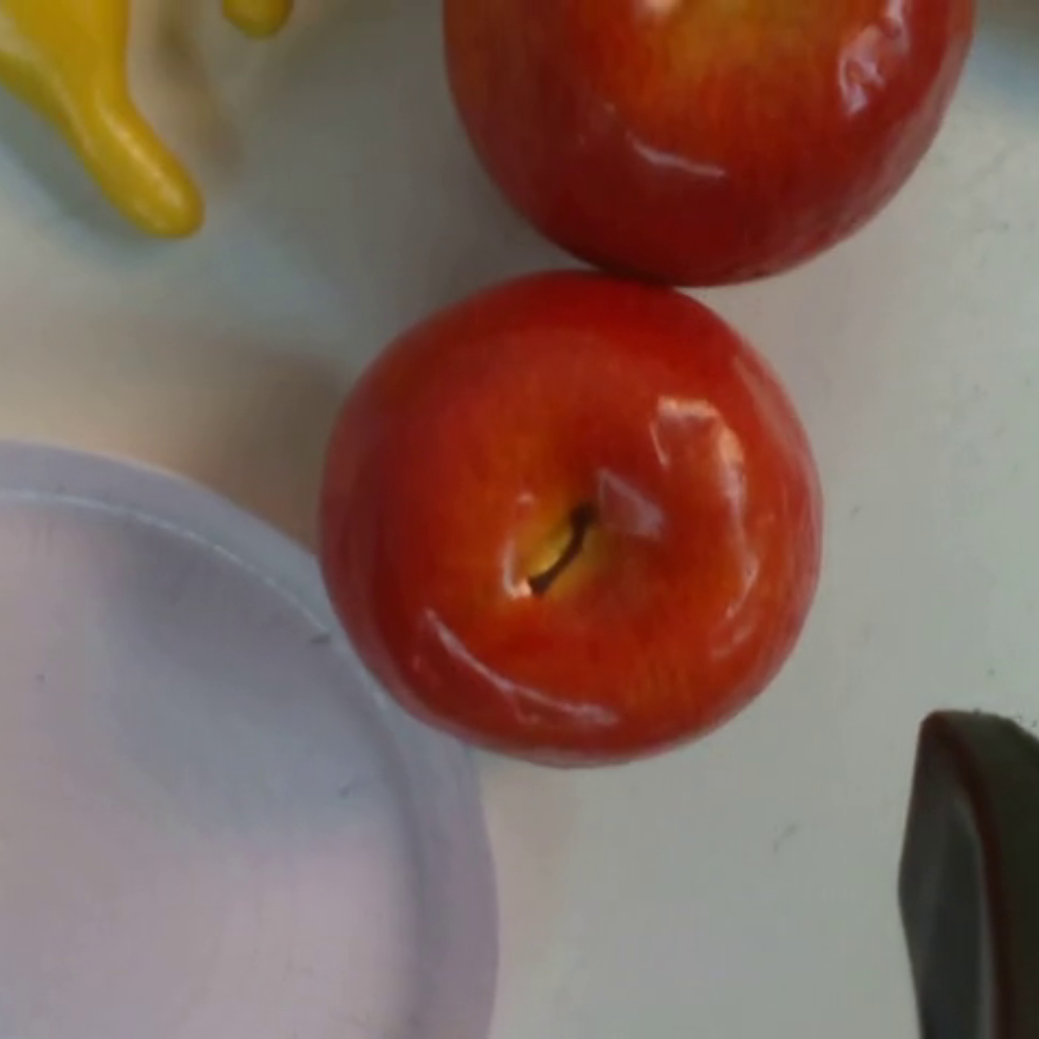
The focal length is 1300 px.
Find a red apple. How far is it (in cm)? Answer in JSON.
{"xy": [691, 141], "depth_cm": 17.8}
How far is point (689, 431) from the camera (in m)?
0.182
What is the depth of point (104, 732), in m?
0.255
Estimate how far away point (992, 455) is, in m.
0.252
